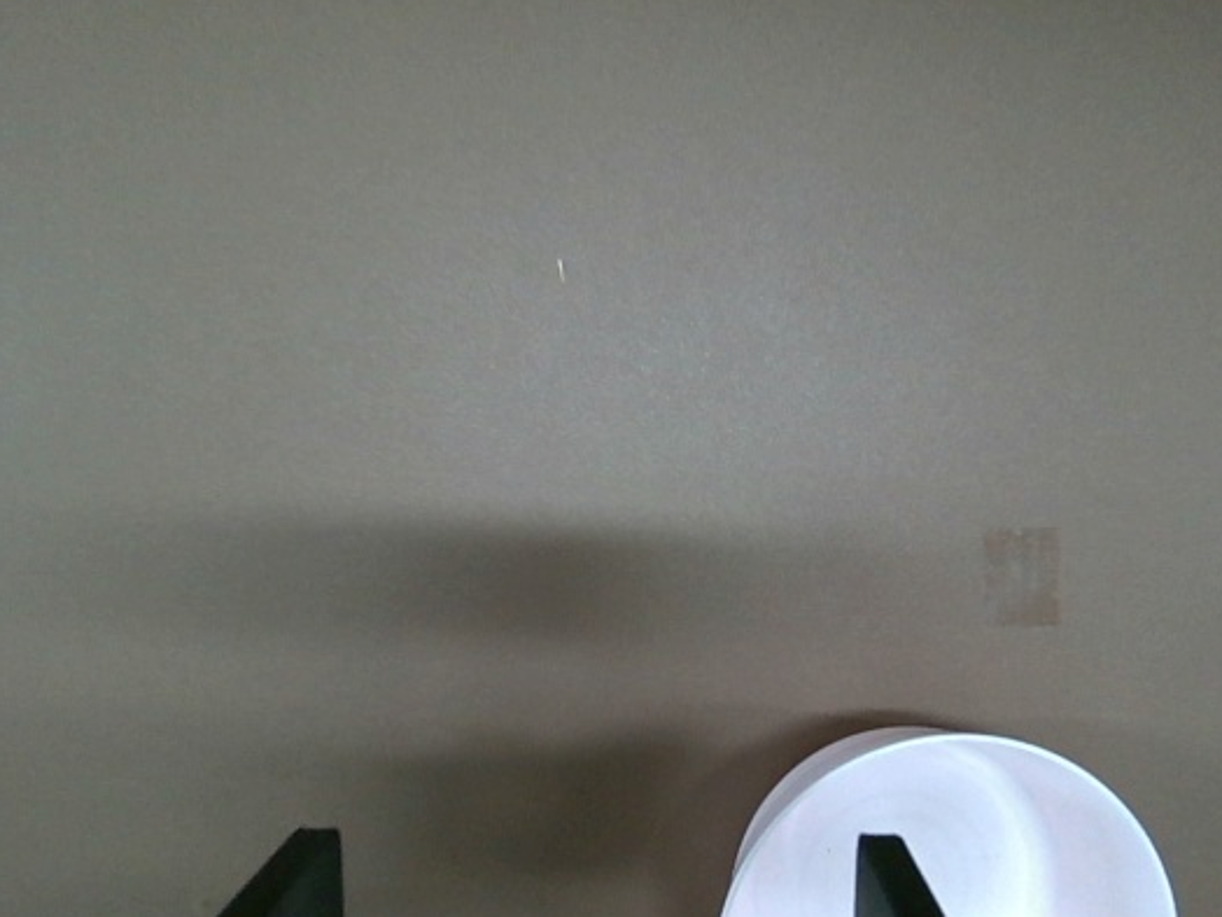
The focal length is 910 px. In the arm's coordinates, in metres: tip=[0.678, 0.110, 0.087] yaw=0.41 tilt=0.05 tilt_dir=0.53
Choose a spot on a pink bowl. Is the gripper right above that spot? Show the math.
Pink bowl: at (1045, 866)
Where the gripper would land: (604, 702)
Gap right in the picture ≈ 0.128 m
Gap up in the picture ≈ -0.052 m
Picture right, in the arm's axes = (cos(yaw), sin(yaw)) = (cos(0.41), sin(0.41)) = (0.917, 0.399)
Picture up, in the arm's axes = (-sin(yaw), cos(yaw)) = (-0.399, 0.917)
Move = gap right * picture right + gap up * picture up = 0.128 * (0.917, 0.399) + (-0.052) * (-0.399, 0.917) = (0.138, 0.003) m
Goal = tip + move = (0.678, 0.110) + (0.138, 0.003) = (0.816, 0.113) m
Distance to move = sqrt(0.138^2 + 0.003^2) = 0.138 m
Lined up (within 0.02 m)? 0.138 >= 0.02, so no
